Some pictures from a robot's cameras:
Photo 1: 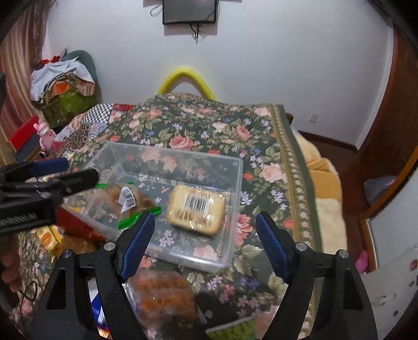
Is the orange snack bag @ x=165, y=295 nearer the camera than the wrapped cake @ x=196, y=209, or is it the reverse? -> That's the orange snack bag.
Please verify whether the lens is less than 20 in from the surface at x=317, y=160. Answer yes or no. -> yes
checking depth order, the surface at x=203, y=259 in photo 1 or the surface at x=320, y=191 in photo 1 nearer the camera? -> The nearer one is the surface at x=203, y=259 in photo 1.
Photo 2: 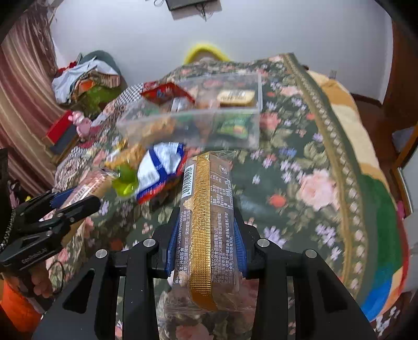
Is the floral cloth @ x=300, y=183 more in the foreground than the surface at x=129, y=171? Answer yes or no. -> yes
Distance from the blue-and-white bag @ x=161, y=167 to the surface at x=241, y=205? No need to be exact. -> About 4 in, straight-line.
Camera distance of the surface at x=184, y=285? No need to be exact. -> Estimated at 3 in.
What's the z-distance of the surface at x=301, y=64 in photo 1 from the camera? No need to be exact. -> Its depth is about 37 in.
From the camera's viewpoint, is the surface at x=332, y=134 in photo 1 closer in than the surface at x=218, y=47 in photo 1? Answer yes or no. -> no
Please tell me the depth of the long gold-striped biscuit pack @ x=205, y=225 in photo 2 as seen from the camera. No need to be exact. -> Estimated at 3 in.
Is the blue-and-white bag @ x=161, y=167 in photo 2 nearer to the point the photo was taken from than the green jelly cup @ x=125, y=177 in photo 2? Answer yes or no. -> yes
